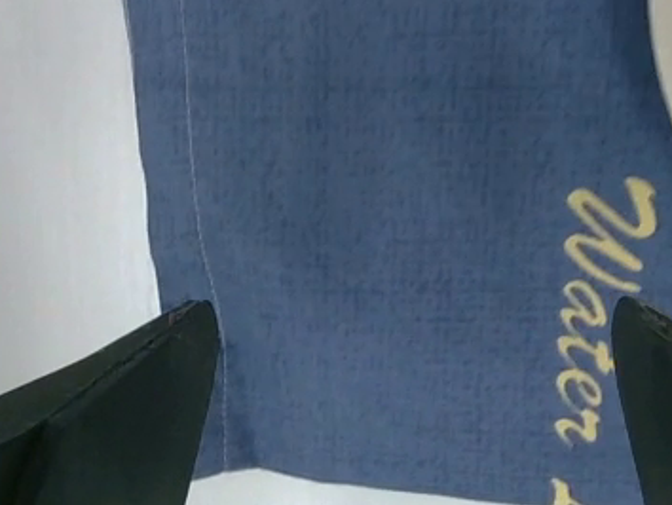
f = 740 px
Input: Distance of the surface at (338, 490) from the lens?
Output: 0.269 m.
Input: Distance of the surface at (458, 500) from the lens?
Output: 0.258 m.
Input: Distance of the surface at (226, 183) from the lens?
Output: 0.235 m.
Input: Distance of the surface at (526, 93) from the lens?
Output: 0.206 m.
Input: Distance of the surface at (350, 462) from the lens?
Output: 0.259 m.
